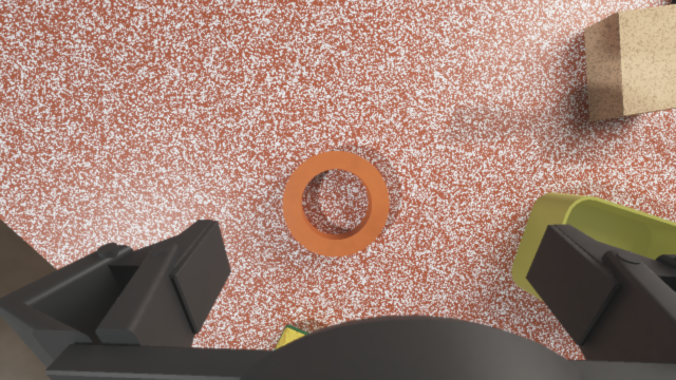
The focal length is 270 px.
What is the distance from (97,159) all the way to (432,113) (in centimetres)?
37.0

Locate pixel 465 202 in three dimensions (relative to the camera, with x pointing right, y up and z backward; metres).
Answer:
(0.152, -0.014, -0.322)

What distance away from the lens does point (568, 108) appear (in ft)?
1.05

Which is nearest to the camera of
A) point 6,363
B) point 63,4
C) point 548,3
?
point 63,4

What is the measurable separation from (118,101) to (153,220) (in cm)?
13.0

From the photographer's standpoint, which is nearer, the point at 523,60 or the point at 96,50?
the point at 96,50

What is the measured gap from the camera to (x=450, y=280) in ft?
1.08

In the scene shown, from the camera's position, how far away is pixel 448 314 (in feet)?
1.09

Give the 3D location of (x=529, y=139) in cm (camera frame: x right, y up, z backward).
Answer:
(22.8, 6.0, -32.1)

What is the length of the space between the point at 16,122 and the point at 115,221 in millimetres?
138

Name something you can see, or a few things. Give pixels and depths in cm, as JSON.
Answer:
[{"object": "box", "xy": [632, 62], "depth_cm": 28.4}]

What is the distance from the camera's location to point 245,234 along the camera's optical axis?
30.7 cm

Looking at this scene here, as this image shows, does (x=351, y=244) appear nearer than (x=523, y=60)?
Yes

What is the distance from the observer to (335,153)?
0.926ft

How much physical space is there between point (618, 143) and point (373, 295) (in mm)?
351

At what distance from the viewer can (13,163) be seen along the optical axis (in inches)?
11.15

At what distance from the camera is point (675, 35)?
11.22 inches

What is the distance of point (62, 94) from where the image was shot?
0.28m
